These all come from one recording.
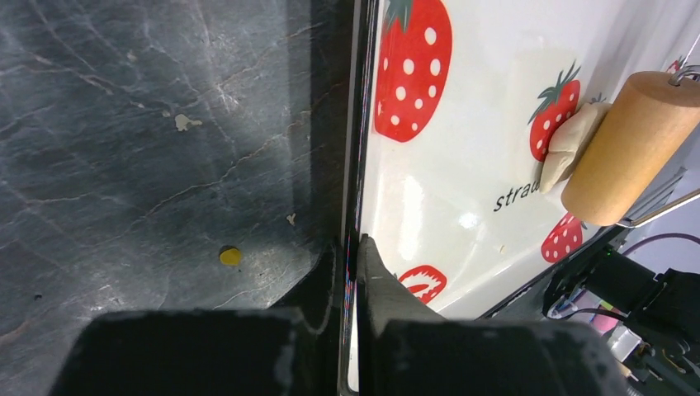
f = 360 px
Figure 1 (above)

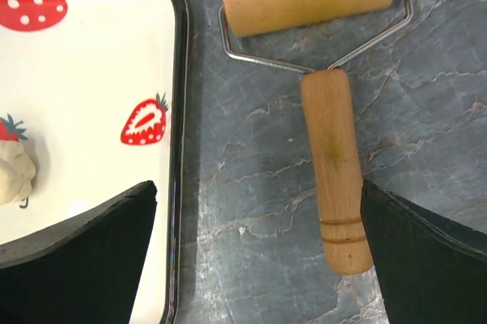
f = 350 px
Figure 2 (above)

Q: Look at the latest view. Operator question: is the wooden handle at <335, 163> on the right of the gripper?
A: Yep.
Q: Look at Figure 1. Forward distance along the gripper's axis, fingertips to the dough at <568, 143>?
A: 3.2 in.
